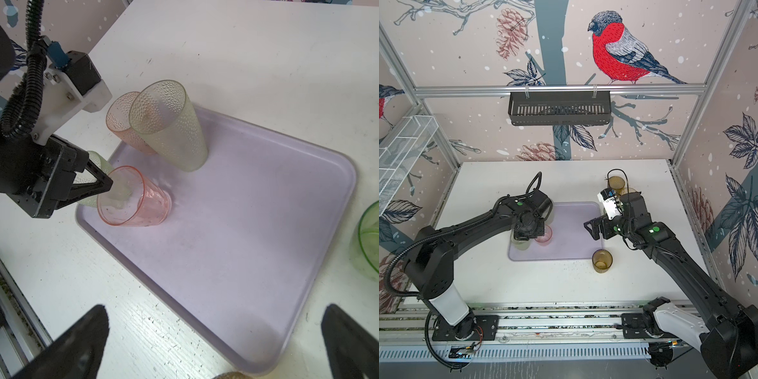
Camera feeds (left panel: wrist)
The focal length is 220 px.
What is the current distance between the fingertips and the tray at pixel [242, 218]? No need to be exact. The fingertips are 212 mm from the tray at pixel [242, 218].
